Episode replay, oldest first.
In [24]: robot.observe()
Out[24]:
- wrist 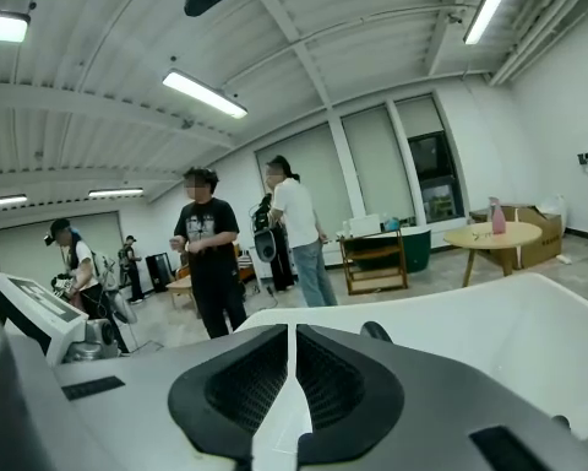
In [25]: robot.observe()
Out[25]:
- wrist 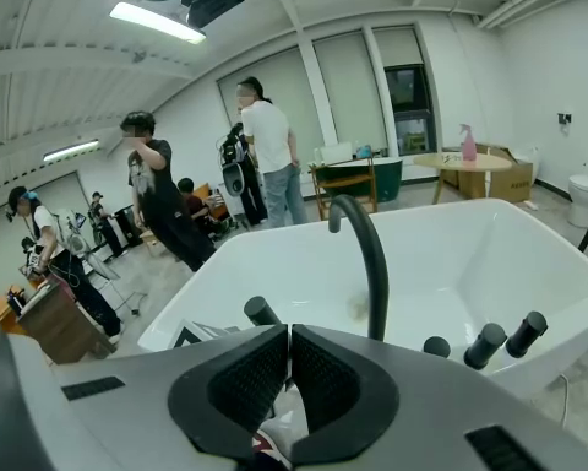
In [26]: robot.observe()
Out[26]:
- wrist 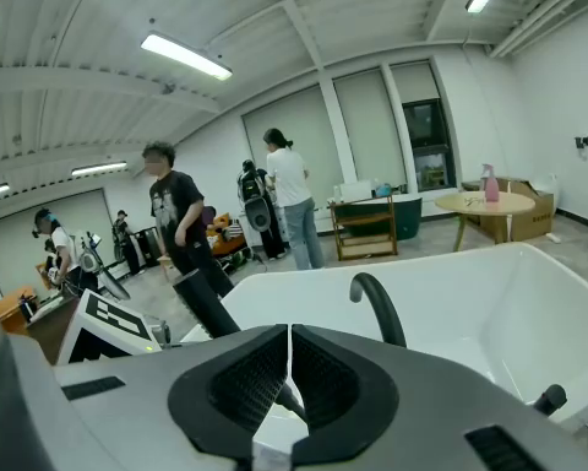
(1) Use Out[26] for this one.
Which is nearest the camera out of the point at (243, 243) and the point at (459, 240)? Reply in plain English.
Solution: Weighing the point at (243, 243) against the point at (459, 240) for camera distance, the nearer is the point at (459, 240).
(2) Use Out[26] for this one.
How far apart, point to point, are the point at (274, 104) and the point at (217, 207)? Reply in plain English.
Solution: The 3D distance between the point at (274, 104) and the point at (217, 207) comes to 2.25 metres.
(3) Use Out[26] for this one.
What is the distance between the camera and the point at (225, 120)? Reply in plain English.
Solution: As far as I can tell, the point at (225, 120) is 3.02 metres from the camera.
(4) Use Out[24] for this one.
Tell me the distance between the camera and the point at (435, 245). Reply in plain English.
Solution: Looking through the camera, the point at (435, 245) is about 2.50 metres away.
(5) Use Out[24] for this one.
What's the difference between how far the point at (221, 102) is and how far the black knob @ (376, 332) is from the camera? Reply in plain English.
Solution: The depth gap between the black knob @ (376, 332) and the farther point at (221, 102) is 1.50 metres.
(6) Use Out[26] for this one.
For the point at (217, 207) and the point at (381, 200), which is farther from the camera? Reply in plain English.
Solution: Out of the point at (217, 207) and the point at (381, 200), the one further from the camera is the point at (217, 207).
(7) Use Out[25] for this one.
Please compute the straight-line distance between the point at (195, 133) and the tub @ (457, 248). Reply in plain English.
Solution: The tub @ (457, 248) lies at a distance from the point at (195, 133) of about 3.93 metres.
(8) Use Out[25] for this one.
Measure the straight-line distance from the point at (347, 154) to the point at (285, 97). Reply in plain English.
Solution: The estimated distance from the point at (285, 97) to the point at (347, 154) is 1.66 metres.
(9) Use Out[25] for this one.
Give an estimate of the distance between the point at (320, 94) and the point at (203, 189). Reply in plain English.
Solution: Straight-line distance, the point at (320, 94) to the point at (203, 189): 2.52 metres.
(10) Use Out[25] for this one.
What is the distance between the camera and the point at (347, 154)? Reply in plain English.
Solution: Along the camera's viewing axis, the point at (347, 154) is 1.82 metres out.
